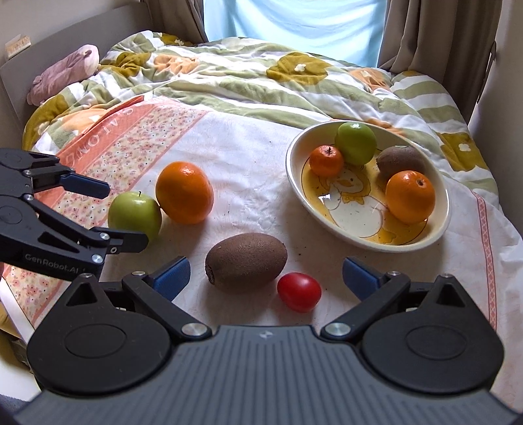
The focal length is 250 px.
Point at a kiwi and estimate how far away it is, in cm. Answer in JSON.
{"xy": [242, 263], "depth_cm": 17.7}
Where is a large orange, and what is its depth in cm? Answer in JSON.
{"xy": [184, 189], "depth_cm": 20.6}
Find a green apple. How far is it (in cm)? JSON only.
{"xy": [355, 141], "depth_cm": 26.4}
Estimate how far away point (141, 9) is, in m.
1.098
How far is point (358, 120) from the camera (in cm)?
70.7
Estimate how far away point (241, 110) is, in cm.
74.0
